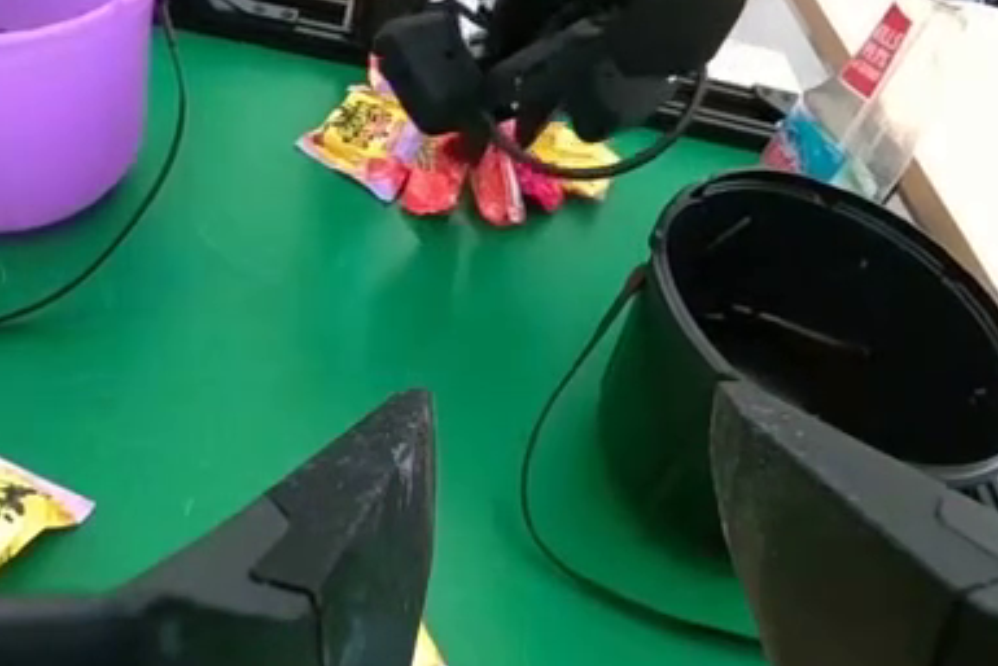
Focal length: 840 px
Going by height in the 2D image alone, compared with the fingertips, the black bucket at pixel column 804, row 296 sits higher.
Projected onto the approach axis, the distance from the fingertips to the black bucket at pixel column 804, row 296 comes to 336 mm.
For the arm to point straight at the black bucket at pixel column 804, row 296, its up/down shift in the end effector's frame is 108 mm down.
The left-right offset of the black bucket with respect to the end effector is 162 mm right.
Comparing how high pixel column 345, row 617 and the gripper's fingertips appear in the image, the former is lower.
